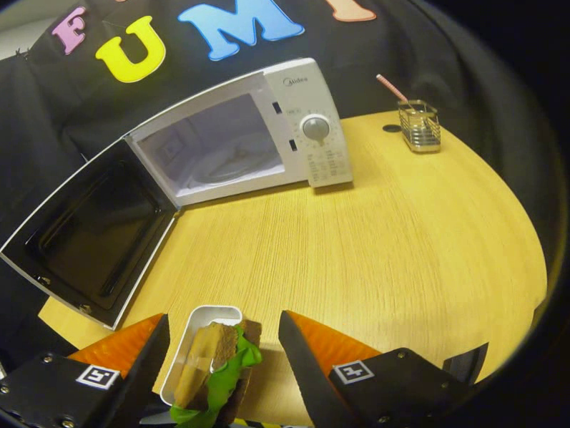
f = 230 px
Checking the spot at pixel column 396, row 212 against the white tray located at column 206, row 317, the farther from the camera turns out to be the spot at pixel column 396, row 212.
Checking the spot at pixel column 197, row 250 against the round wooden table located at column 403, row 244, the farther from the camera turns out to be the spot at pixel column 197, row 250.
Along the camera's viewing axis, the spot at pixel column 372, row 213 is 34.1cm out.
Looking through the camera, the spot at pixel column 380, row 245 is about 29.4cm away.
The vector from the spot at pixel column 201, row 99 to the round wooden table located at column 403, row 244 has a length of 37.0cm.
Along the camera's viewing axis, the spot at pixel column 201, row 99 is 30.3cm out.
